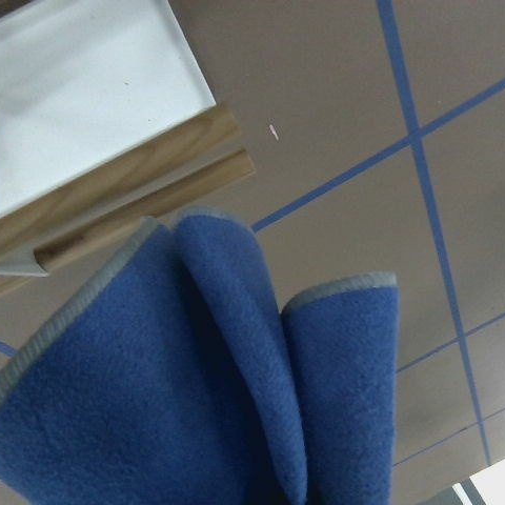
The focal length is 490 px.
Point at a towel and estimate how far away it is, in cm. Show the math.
Position in the image: (167, 388)
Edges: (15, 356), (394, 356)
Size in pixels = 394 − 15 = 379 px
Real size ≈ 7.5 cm
Distance from the camera = focal length × real size ÷ size in pixels = 490 × 7.5 ÷ 379 = 9.7 cm
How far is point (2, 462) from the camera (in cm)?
9.1
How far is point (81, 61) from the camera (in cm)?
26.6
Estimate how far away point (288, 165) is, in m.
0.360
